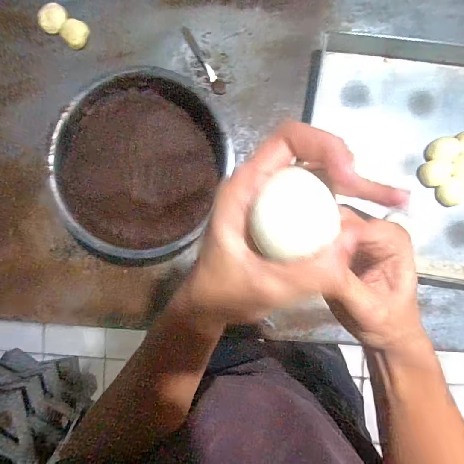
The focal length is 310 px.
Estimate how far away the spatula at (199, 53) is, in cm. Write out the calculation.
Opposite edges: (182, 27), (215, 81)
Real size ~ 14.3 cm
Apparent size = sqrt((215 - 182)**2 + (81 - 27)**2) = 63 px
Distance = focal length * real size / apparent size = 310 * 14.3 / 63 = 70.4 cm
